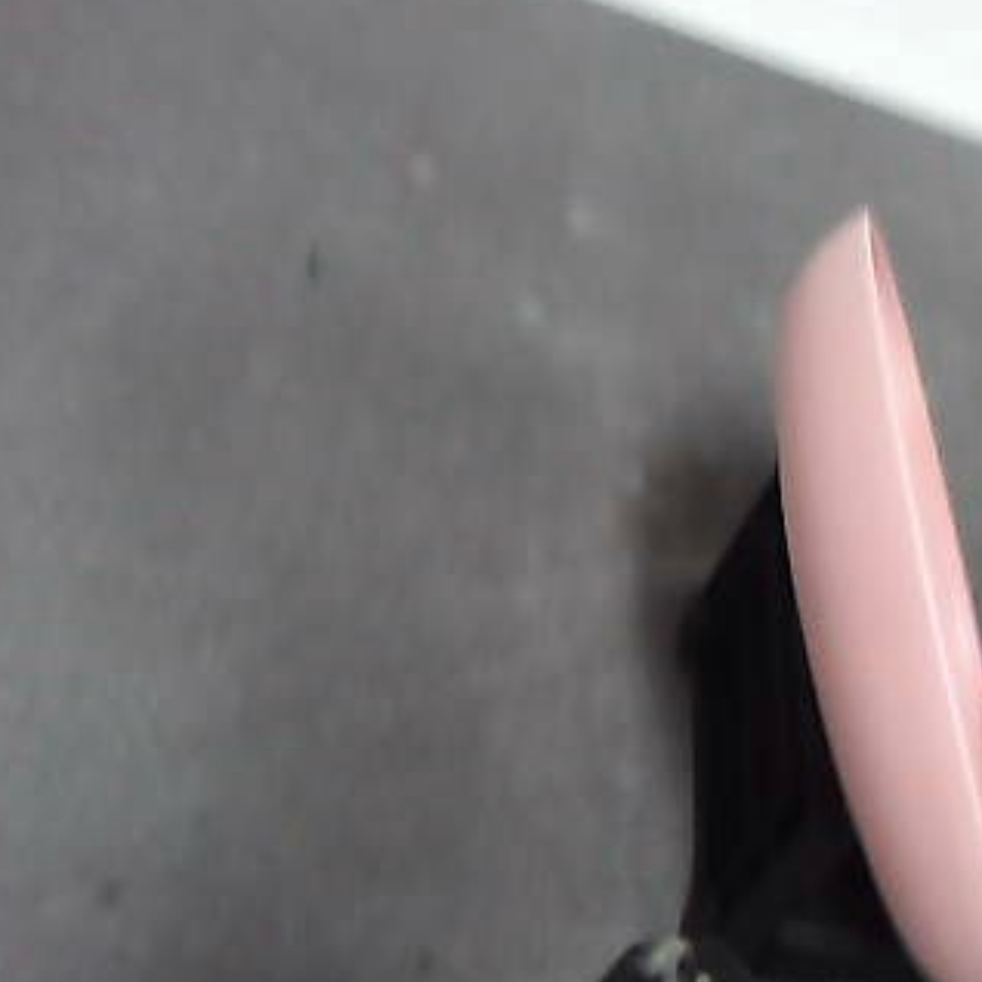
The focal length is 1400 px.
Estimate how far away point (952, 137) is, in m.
0.728
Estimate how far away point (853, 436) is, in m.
0.269
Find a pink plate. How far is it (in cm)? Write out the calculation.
Pixel: (875, 541)
Edges: (811, 653), (973, 616)
Size in the image = sqrt((973 - 811)^2 + (653 - 616)^2) = 166 px
Physical size: about 3.1 cm
Depth = focal length * physical size / size in the image = 1400 * 3.1 / 166 = 26.1 cm
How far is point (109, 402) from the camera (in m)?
0.410
